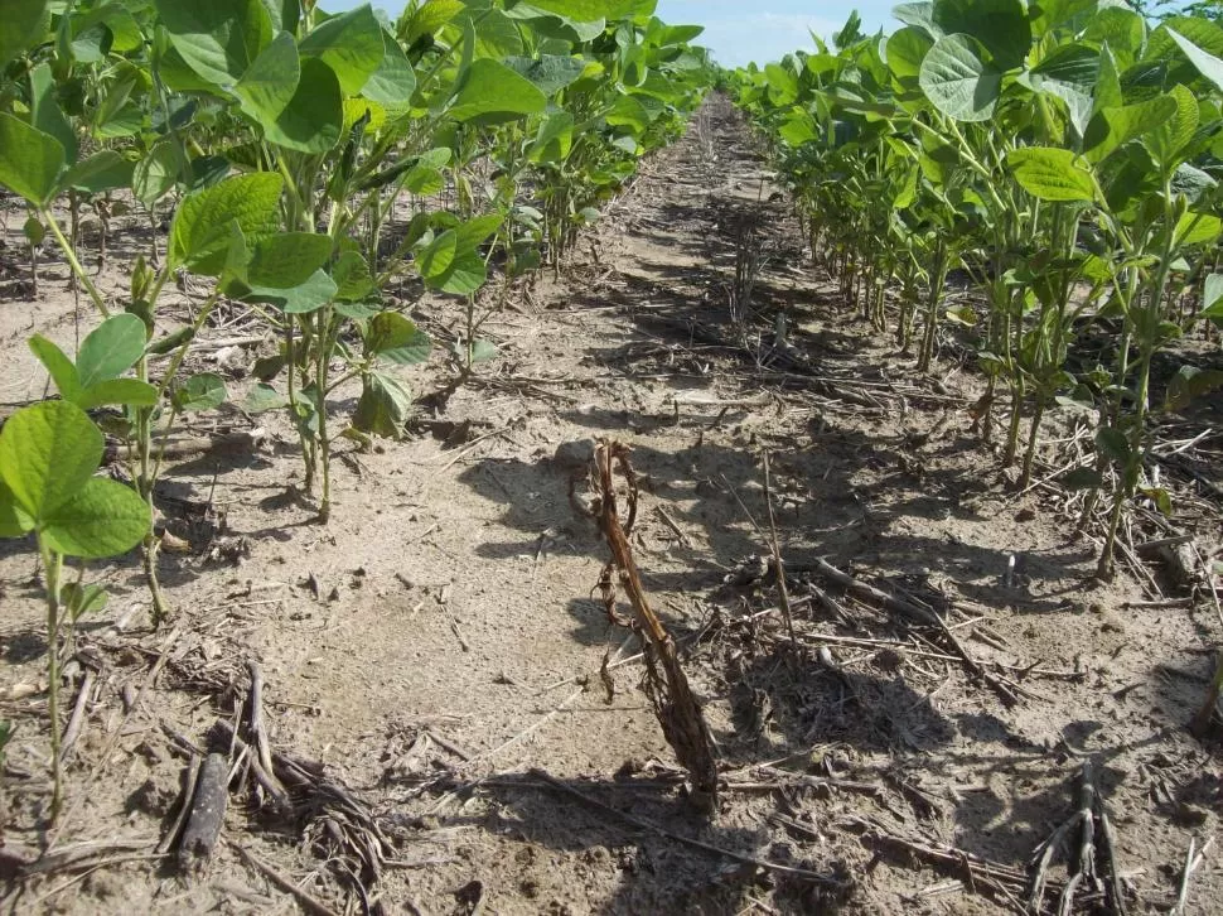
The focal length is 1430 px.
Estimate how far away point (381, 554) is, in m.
0.992
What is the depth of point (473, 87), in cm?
85.2
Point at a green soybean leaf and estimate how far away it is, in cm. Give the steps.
Location: (218, 218)
Endpoints: (168, 259), (283, 179)
Apparent size = √((283 − 168)² + (259 − 179)²) = 140 px
Actual size ≈ 6.8 cm
Distance = focal length × actual size ÷ apparent size = 1430 × 6.8 ÷ 140 = 69.5 cm
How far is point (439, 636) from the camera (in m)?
0.907
